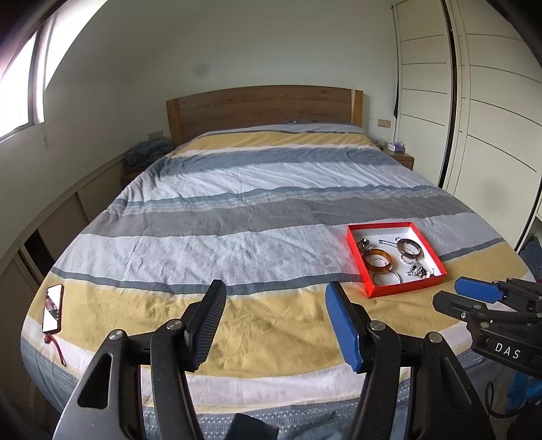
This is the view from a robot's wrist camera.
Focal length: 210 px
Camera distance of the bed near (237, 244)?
Close to 20.5 in.
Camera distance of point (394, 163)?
Close to 44.7 in.
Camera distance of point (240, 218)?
Close to 24.5 in.
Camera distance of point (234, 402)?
Close to 8.8 in.
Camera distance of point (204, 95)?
Close to 60.3 in.
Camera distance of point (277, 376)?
Close to 10.1 in.
